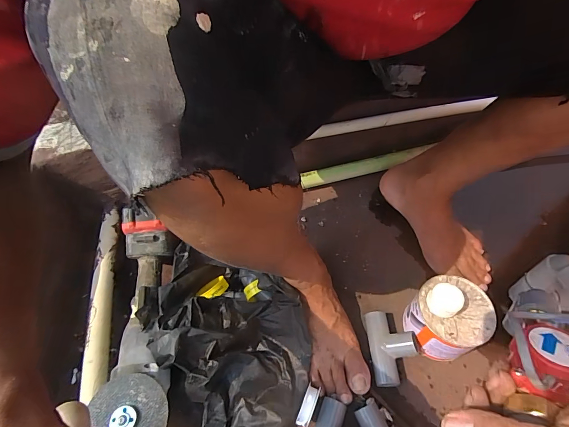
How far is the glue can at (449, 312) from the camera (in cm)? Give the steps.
Endpoints: (402, 317), (496, 317)
True span ≈ 13.7 cm
Apparent span = 496 - 402 = 94 px
Focal length ≈ 320 px
Distance = focal length * true span / apparent span = 320 * 13.7 / 94 = 46.6 cm
